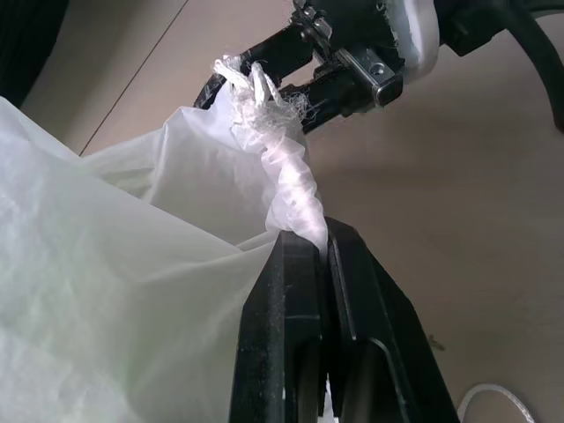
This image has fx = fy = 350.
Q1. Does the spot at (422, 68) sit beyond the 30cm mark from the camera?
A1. No.

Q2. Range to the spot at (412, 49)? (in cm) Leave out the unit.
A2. 14.3

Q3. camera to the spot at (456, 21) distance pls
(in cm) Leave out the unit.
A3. 14.9

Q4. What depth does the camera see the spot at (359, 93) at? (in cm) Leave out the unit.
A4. 14.5

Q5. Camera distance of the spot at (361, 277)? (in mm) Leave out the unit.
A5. 67

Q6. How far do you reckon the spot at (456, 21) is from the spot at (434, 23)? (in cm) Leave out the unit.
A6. 2.0

